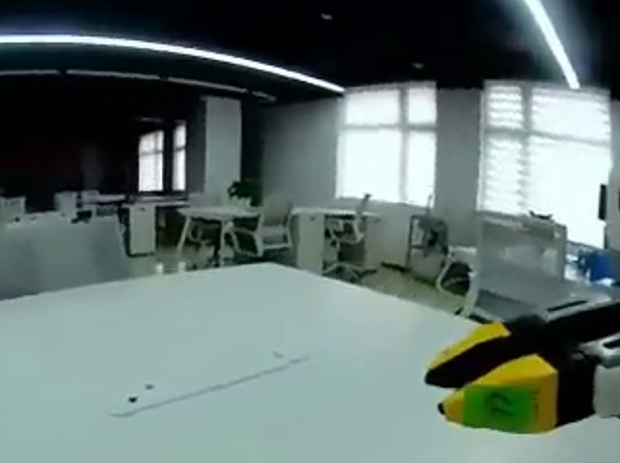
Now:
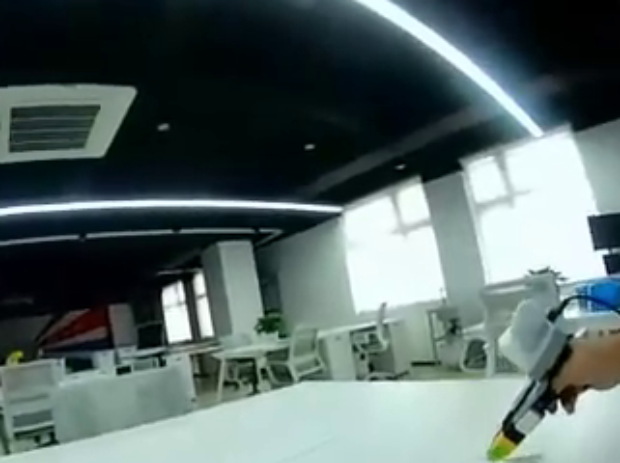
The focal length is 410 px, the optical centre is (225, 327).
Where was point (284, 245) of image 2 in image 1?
[276, 113]
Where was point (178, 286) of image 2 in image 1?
[158, 135]
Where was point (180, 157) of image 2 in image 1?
[181, 1]
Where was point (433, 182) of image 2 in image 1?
[448, 91]
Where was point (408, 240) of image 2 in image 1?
[407, 139]
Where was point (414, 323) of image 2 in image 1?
[394, 223]
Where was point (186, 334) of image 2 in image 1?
[157, 184]
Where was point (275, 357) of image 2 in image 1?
[242, 225]
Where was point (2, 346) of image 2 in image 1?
out of view
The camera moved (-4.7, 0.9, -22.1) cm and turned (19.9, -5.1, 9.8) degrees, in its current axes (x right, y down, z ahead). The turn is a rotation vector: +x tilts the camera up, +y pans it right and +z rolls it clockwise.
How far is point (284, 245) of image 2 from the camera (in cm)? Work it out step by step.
Same point in image 1: (276, 113)
Lens distortion: too large to triangulate
Depth by eye ≈ 655.6 cm
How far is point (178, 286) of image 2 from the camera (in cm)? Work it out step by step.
Same point in image 1: (158, 135)
Lens distortion: too large to triangulate
Depth by eye ≈ 591.9 cm
